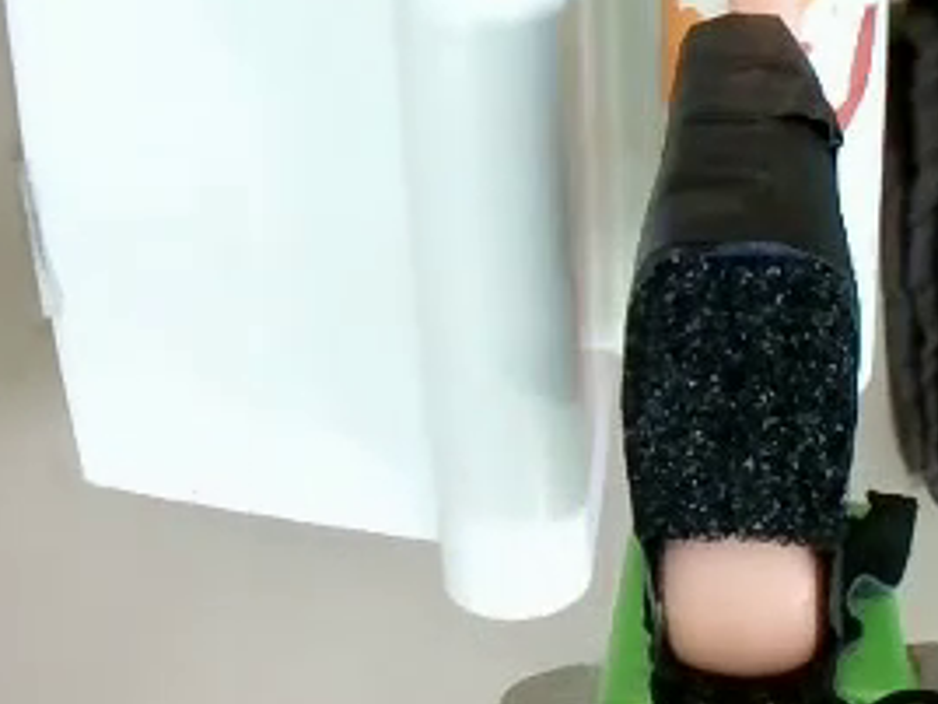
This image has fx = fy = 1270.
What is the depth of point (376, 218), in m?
0.20
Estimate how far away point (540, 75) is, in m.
0.18
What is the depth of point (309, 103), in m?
0.20
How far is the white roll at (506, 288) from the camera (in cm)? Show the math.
Actual size ≈ 2.3 cm
Edges: (417, 293), (571, 286)
Apparent size = √((571 - 417)² + (293 - 286)²) = 154 px
Depth = focal length · actual size / apparent size = 1270 · 2.3 / 154 = 19.0 cm
